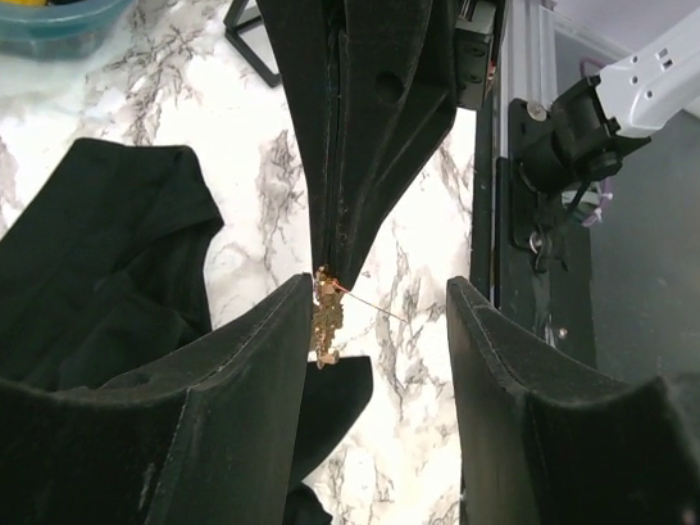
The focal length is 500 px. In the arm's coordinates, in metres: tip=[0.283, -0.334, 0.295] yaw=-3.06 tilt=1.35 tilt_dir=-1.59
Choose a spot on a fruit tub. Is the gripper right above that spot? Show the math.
Fruit tub: at (55, 31)
Where the gripper would land: (340, 316)
Gap right in the image ≈ -0.162 m
Gap up in the image ≈ 0.211 m
Image right, in the arm's axes = (cos(yaw), sin(yaw)) = (cos(-3.06), sin(-3.06)) = (-0.997, -0.082)
Image up, in the arm's axes = (-sin(yaw), cos(yaw)) = (0.082, -0.997)
Move = gap right * image right + gap up * image up = -0.162 * (-0.997, -0.082) + 0.211 * (0.082, -0.997) = (0.179, -0.197) m
Goal = tip + move = (0.283, -0.334) + (0.179, -0.197) = (0.462, -0.531) m
Distance to move = sqrt(0.179^2 + (-0.197)^2) = 0.266 m
Lined up (within 0.02 m)? 0.266 >= 0.02, so no
